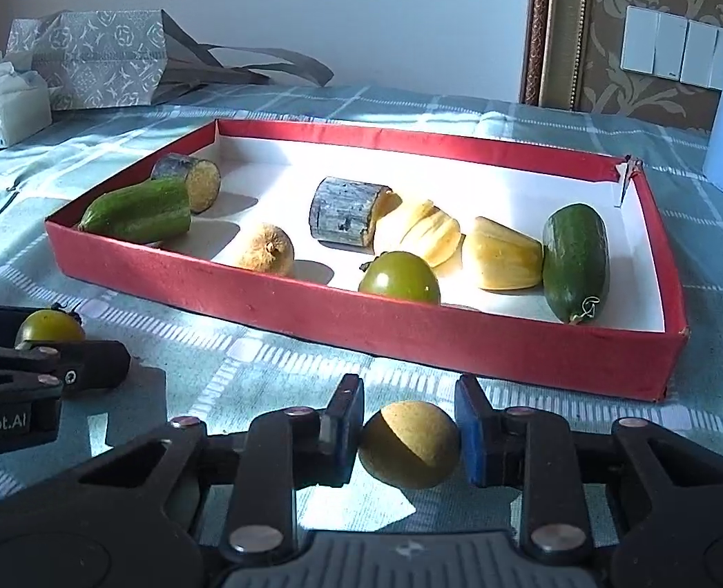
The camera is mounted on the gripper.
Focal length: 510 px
What distance separates the red tray at [413, 336] from the camera? Measure in inches. about 7.6 in
What distance separates the small round yellow fruit at [410, 444] from the camera? Measure in inches. about 4.7 in
What distance separates the spot at [371, 31] from the camera? Measure in inches. about 26.8 in
What distance separates the spot at [451, 390] from the camera? Measure in inches. about 7.6 in
What distance separates the spot at [618, 414] from the camera? Measure in inches. about 7.0 in
